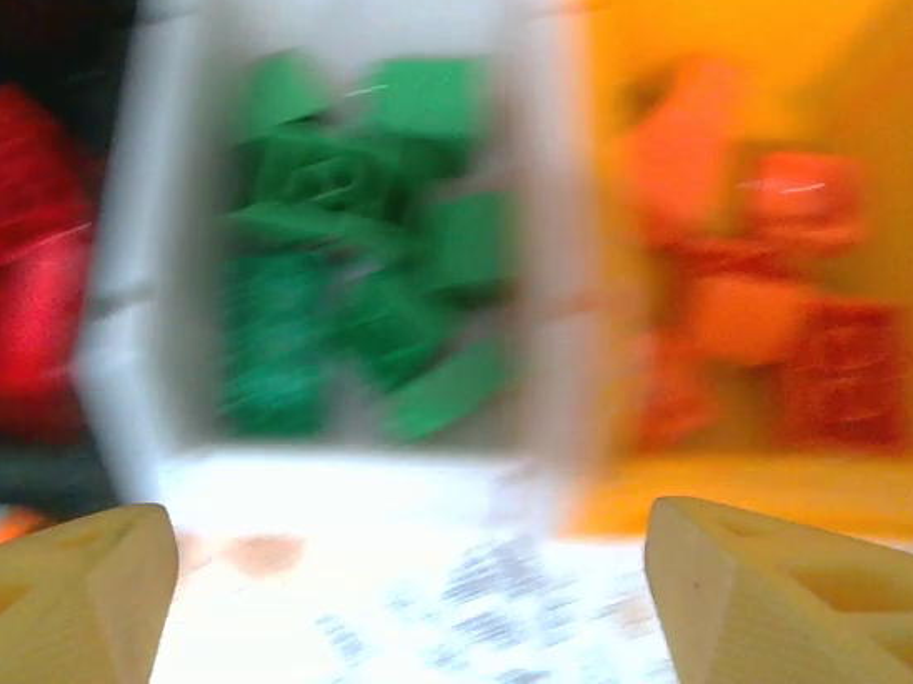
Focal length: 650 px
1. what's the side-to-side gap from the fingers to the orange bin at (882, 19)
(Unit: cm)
15.1 centimeters right
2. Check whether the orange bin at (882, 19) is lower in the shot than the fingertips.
no
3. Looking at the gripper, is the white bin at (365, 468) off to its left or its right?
left
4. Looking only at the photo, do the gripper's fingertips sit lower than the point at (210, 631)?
no
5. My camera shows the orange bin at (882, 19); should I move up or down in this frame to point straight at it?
up
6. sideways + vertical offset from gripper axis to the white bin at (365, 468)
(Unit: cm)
1.1 centimeters left, 5.1 centimeters down
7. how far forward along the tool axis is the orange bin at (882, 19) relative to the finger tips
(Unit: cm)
about 14.8 centimeters
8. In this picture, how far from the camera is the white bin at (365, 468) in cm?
about 18.0 centimeters
